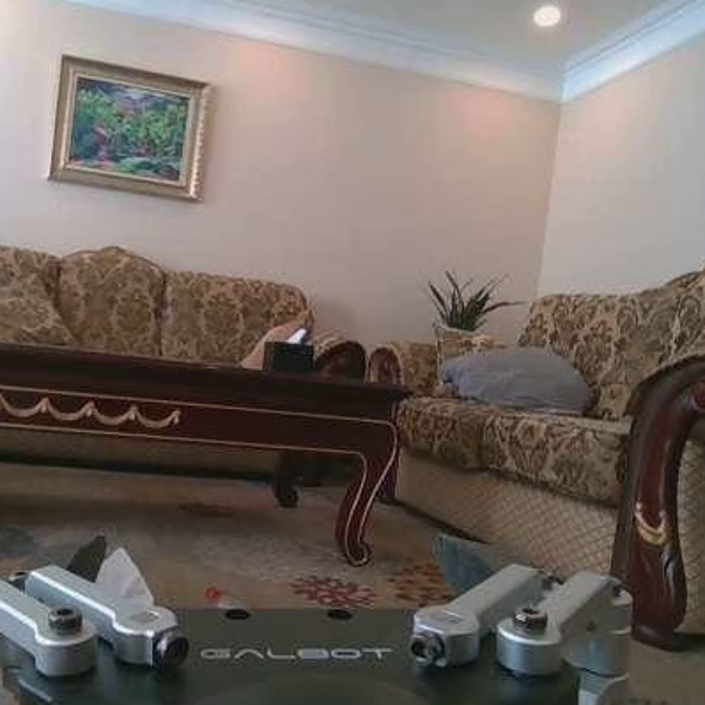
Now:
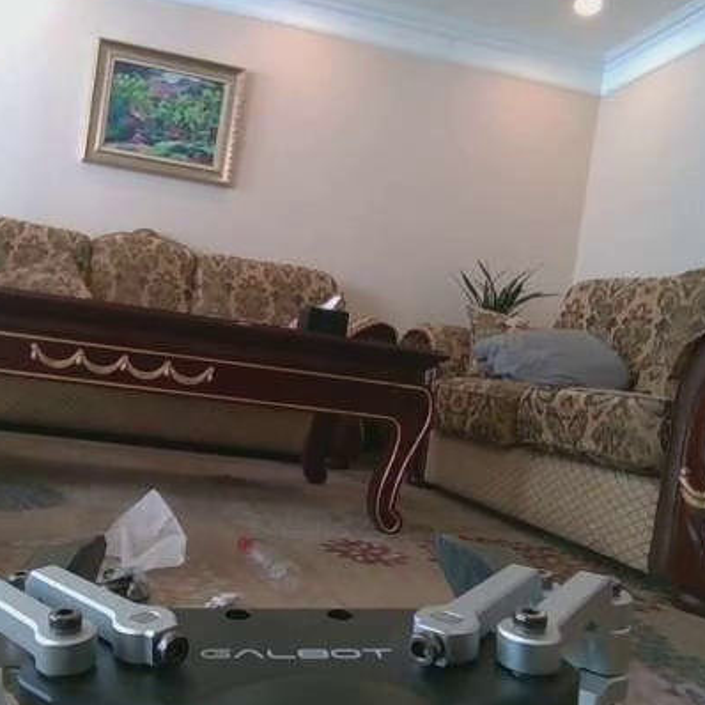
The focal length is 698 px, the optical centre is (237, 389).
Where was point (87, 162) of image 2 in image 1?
[53, 180]
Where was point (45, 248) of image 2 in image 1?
[11, 270]
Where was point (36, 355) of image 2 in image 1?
[0, 404]
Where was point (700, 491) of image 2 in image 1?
[654, 527]
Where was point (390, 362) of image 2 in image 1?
[355, 397]
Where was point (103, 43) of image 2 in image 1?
[66, 60]
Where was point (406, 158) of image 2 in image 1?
[372, 169]
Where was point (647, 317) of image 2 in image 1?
[607, 335]
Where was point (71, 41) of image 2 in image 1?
[33, 59]
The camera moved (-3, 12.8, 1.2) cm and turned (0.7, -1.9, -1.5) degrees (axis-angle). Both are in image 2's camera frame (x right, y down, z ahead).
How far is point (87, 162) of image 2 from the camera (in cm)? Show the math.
Same point in image 1: (53, 180)
Lens distortion: small
Corrected for the turn = (53, 180) rotated by (-0.7, 1.9, 1.5) degrees = (83, 187)
Parallax in y = 187 − 162 = 25 px
Pixels from centre = 187 − 389 = -202 px
Depth = (focal length × move down − pixels from centre × move ahead) / parallax = (698 × 12.8 − (-202) × 1.2) / 25 = (8934.4 − (-242.4)) / 25 = 9176.8 / 25 = 367.1 cm
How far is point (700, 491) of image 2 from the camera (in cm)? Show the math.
Same point in image 1: (654, 527)
Lens distortion: small
Corrected for the turn = (654, 527) rotated by (-0.7, 1.9, 1.5) degrees = (683, 550)
Parallax in y = 550 − 491 = 59 px
Pixels from centre = 550 − 389 = 161 px
Depth = (focal length × move down − pixels from centre × move ahead) / parallax = (698 × 12.8 − 161 × 1.2) / 59 = (8934.4 − 193.2) / 59 = 8741.2 / 59 = 148.2 cm
